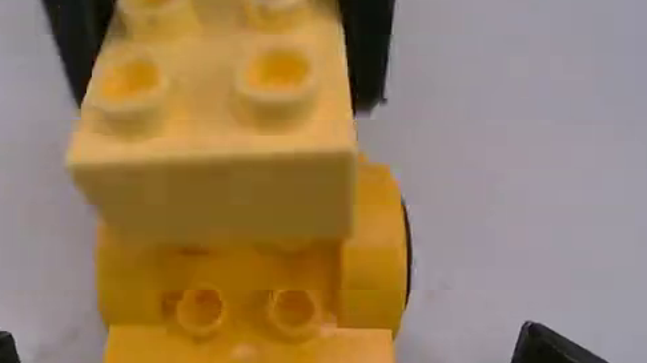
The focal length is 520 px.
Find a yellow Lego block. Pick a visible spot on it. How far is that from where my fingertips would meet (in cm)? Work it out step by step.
Where the fingertips would meet: pixel (265, 355), depth ≈ 9.5 cm
Yellow Lego block: pixel (215, 136), depth ≈ 5.5 cm
Ahead = object depth − fingertip depth = 5.5 − 9.5 = -4.0 cm
Right of the fingertips ≈ -0.6 cm
Down from the fingertips ≈ -3.8 cm
Straight-line distance = √(ahead² + right² + down²) = √((-4.0)² + (-0.6)² + (-3.8)²) = 5.5 cm
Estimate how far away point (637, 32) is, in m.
0.172
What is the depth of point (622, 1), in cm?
18.2
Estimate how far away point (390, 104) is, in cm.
15.3
